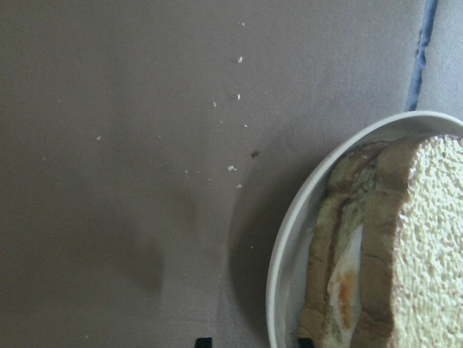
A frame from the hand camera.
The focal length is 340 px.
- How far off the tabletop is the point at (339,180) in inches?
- It's 0.8 inches up.
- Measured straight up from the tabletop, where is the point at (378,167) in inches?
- It's 1.4 inches up.
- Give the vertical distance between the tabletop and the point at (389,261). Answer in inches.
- It's 2.4 inches up.
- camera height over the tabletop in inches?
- The camera is at 6.7 inches.
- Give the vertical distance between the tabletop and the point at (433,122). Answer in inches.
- Its height is 1.0 inches.
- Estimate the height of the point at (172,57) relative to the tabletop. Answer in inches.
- Its height is 0.0 inches.
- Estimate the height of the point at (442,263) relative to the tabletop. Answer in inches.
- It's 2.3 inches up.
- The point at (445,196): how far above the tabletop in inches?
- Its height is 2.1 inches.
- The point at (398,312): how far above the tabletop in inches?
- It's 2.6 inches up.
